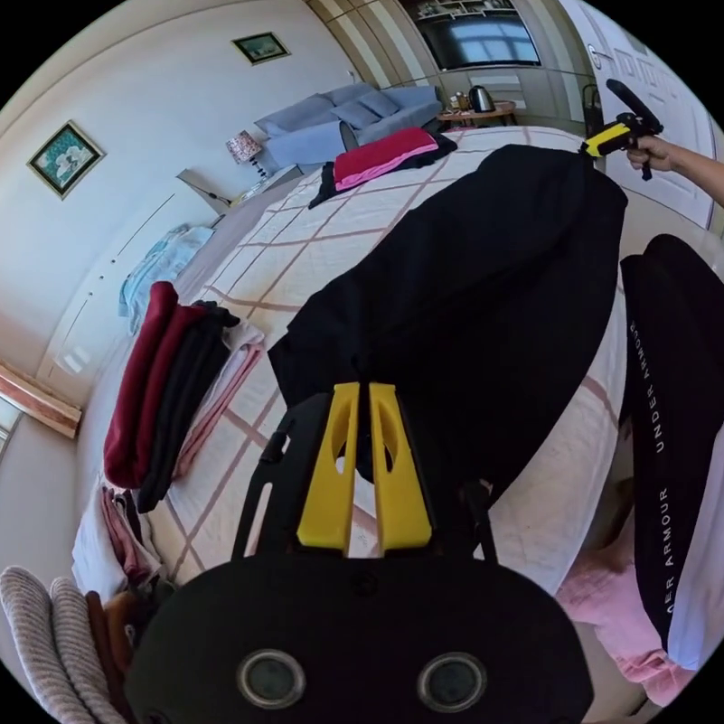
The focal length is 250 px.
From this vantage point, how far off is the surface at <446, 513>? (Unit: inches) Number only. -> 2.4
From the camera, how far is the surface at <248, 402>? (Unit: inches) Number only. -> 12.9
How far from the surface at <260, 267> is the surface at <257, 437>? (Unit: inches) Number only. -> 18.1
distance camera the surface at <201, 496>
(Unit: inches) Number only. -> 10.9
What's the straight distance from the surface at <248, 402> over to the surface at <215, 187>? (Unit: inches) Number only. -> 97.1
